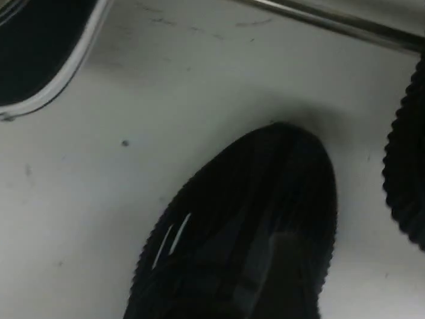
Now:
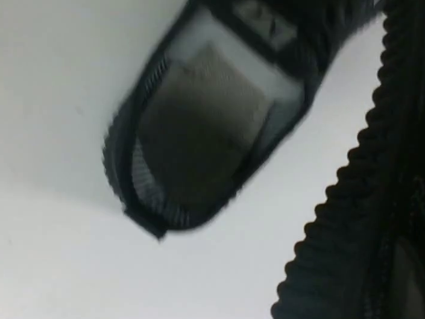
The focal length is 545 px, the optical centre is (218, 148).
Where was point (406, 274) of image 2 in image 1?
on the gripper
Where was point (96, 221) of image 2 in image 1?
out of view
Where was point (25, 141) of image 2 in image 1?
out of view
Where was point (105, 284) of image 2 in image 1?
out of view
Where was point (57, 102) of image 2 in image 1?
out of view
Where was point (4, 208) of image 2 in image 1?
out of view
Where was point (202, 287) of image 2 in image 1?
out of view
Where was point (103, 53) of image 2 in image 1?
out of view
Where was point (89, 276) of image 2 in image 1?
out of view
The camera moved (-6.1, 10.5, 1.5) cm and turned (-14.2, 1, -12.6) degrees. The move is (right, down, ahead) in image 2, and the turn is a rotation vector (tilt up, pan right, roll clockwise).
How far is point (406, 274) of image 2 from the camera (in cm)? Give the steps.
In image 1: it moves with the camera, so can't triangulate
Depth ≈ 9.7 cm
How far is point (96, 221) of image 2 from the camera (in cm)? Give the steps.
In image 1: out of view, so can't triangulate
Depth ≈ 33.1 cm
